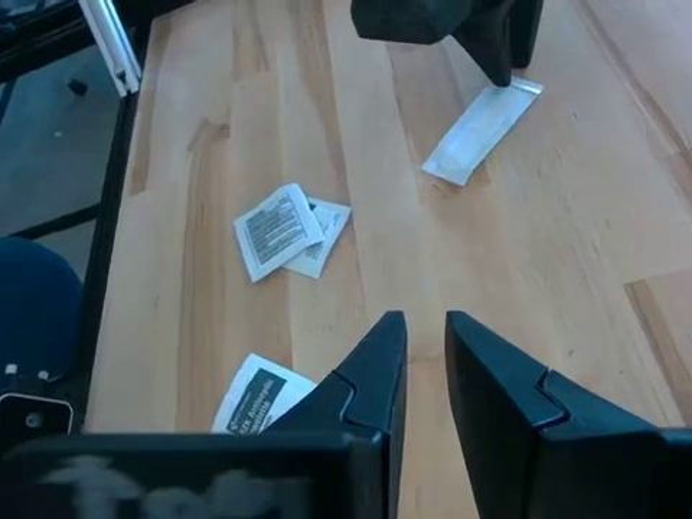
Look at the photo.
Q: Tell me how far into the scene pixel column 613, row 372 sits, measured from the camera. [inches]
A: About 8.0 in.
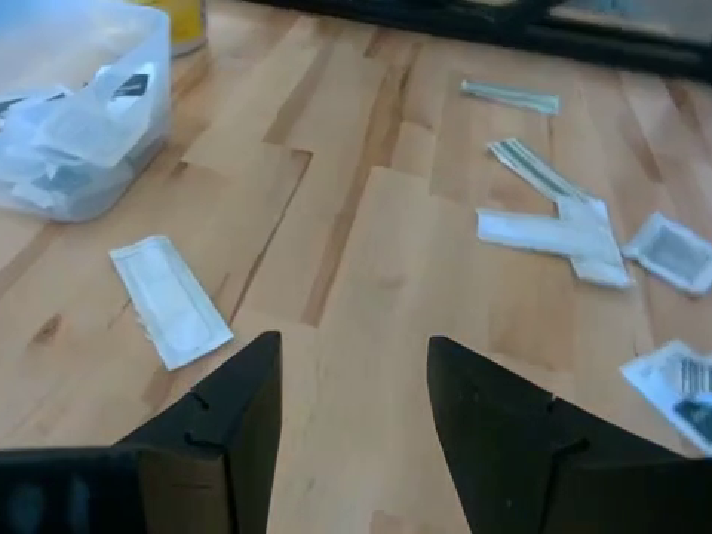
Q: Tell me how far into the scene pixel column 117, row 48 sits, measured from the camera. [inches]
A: About 13.1 in.
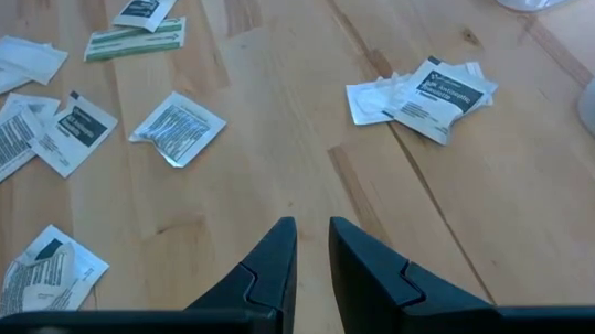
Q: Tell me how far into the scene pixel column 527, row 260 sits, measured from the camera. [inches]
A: About 7.6 in.
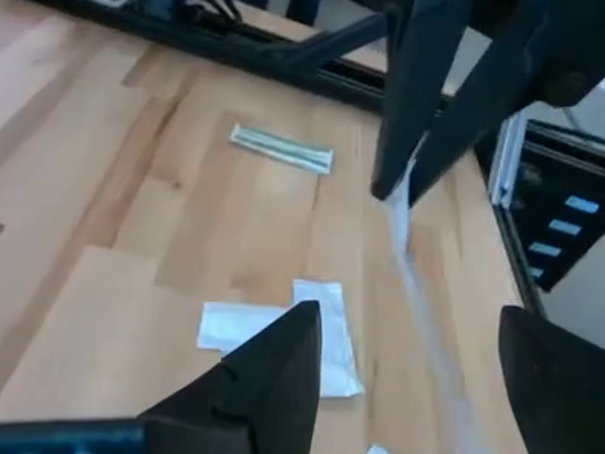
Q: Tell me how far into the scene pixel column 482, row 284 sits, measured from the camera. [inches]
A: About 15.2 in.
